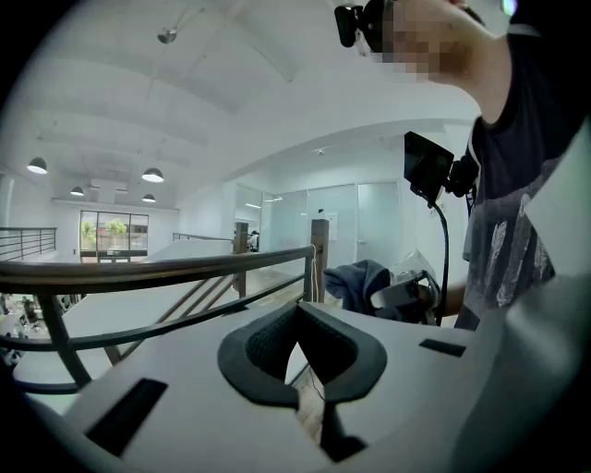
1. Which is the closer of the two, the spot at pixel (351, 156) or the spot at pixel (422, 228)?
the spot at pixel (422, 228)
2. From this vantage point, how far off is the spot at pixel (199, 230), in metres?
about 3.56 metres
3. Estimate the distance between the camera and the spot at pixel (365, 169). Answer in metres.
about 2.78 metres
